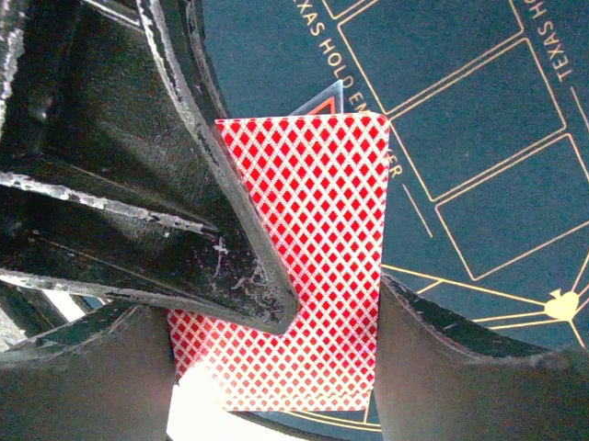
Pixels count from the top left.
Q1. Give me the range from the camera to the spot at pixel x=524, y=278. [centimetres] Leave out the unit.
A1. 27.0

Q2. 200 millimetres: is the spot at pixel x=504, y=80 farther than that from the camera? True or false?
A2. True

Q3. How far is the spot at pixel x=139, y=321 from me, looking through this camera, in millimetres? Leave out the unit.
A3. 87

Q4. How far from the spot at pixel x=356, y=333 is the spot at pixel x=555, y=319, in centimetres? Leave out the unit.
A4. 26.0

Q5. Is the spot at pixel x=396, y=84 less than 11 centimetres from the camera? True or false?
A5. False

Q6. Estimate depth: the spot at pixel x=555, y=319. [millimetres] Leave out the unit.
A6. 277

